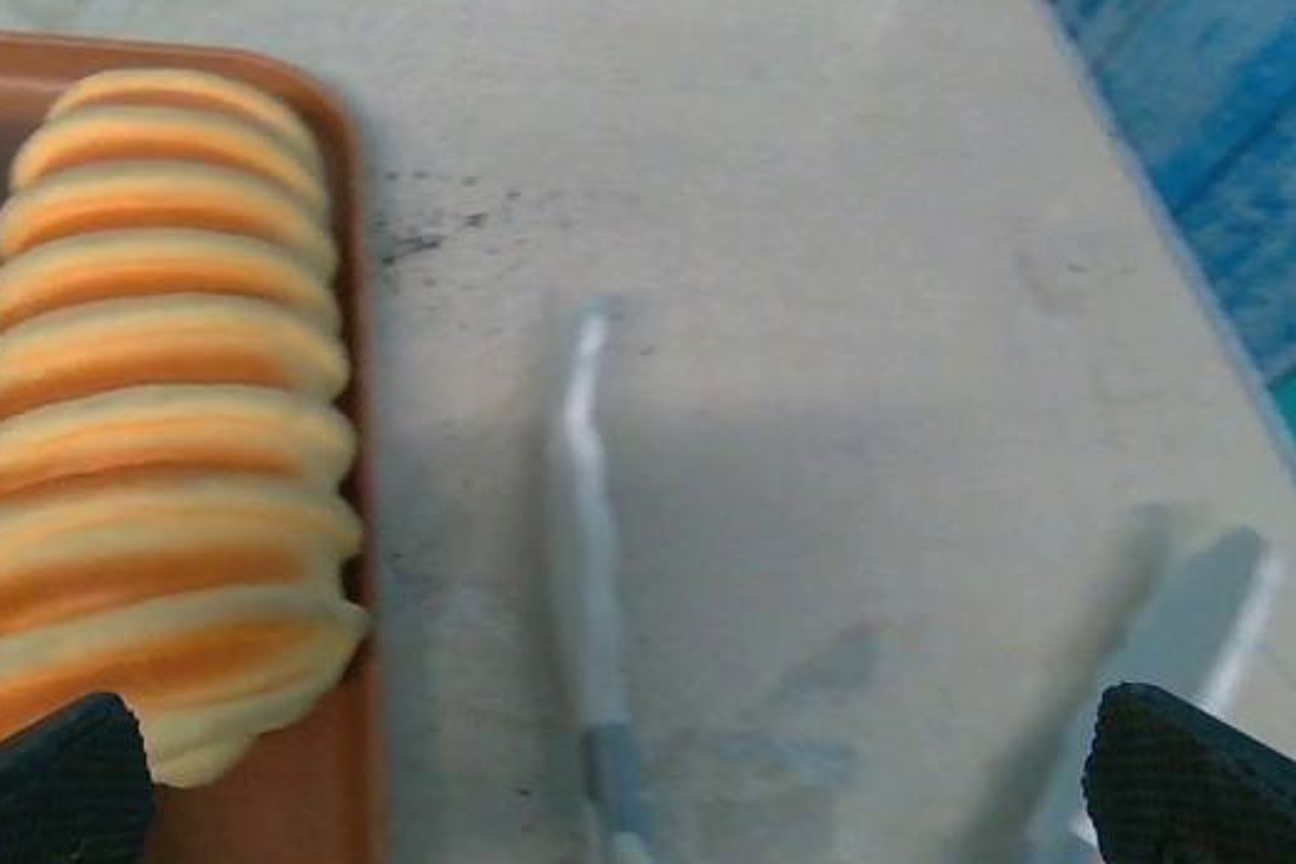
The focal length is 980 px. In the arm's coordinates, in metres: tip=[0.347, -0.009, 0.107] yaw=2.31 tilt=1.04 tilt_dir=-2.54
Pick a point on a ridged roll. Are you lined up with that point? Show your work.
Ridged roll: at (155, 415)
Spot straight below the gripper: (501, 858)
Error right in the image: about -0.067 m
Error up in the image: about 0.061 m
Image right, in the arm's axes = (cos(yaw), sin(yaw)) = (cos(2.31), sin(2.31)) = (-0.674, 0.739)
Image up, in the arm's axes = (-sin(yaw), cos(yaw)) = (-0.739, -0.674)
Move = error right * image right + error up * image up = -0.067 * (-0.674, 0.739) + 0.061 * (-0.739, -0.674) = (0.000, -0.091) m
Goal = tip + move = (0.347, -0.009) + (0.000, -0.091) = (0.347, -0.100) m
Distance to move = sqrt(0.000^2 + (-0.091)^2) = 0.091 m
Lined up (within 0.02 m)? 0.091 >= 0.02, so no
